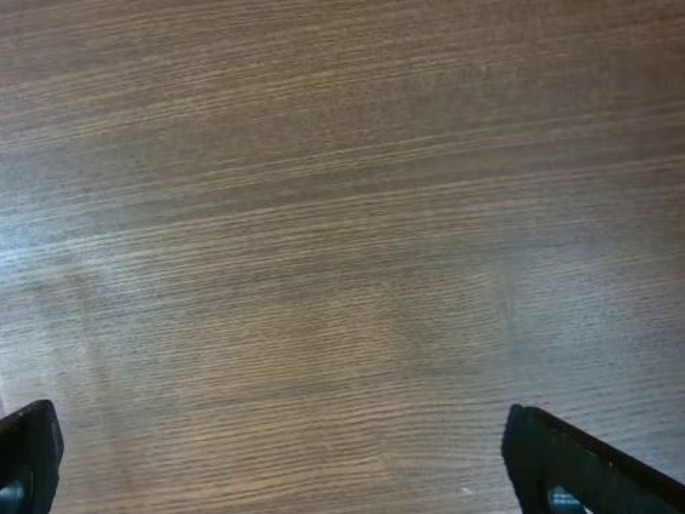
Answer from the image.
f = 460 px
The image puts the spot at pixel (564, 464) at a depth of 8.0 centimeters.
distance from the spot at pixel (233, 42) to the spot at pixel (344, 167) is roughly 9.4 centimeters
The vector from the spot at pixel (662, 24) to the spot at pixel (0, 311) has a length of 39.4 centimeters.
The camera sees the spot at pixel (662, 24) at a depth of 27.0 centimeters.
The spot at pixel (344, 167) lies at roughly 25.2 centimeters from the camera.
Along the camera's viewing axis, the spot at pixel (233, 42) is 25.1 centimeters out.
